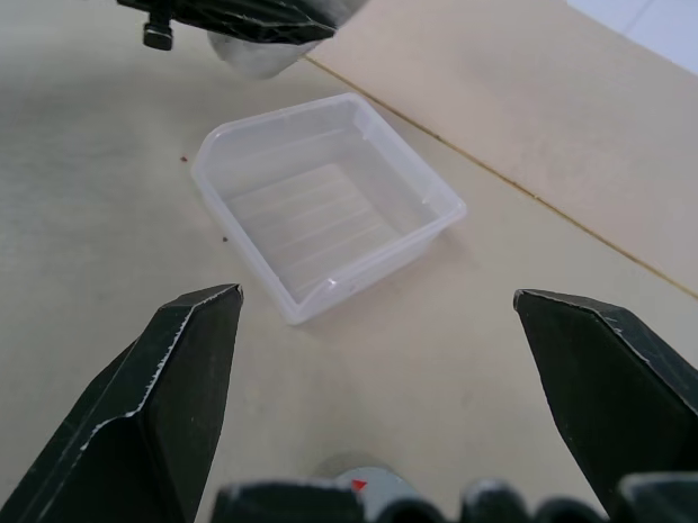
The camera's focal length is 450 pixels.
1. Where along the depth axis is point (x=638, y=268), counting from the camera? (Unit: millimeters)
323mm
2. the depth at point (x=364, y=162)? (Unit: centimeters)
29.5cm
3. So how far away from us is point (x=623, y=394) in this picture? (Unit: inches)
2.7in
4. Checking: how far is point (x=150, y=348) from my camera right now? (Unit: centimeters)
6.6cm
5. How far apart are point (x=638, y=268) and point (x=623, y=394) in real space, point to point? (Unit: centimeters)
30.8cm
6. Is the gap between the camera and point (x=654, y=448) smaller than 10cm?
Yes
